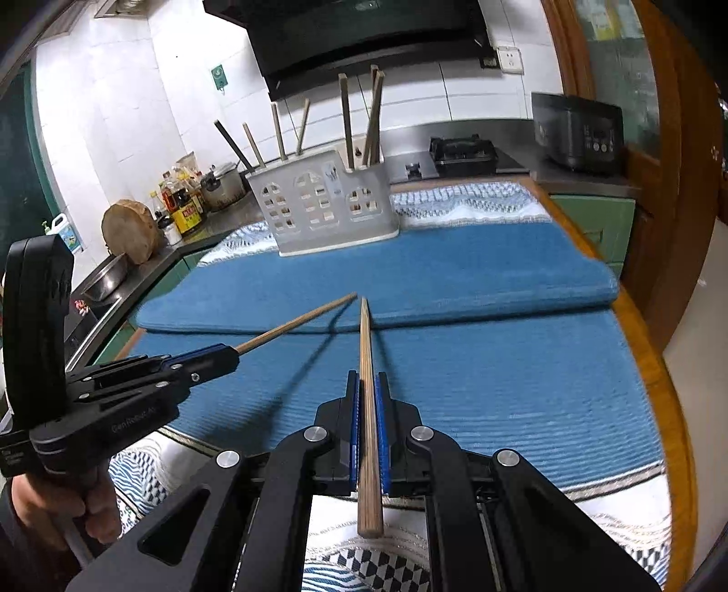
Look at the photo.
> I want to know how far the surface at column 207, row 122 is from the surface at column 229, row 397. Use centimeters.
142.0 cm.
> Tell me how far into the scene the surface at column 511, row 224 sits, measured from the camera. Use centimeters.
33.3 cm.
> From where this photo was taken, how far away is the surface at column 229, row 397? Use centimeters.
24.1 cm.
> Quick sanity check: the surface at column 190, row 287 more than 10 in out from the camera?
Yes.
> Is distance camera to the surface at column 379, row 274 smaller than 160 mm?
No.
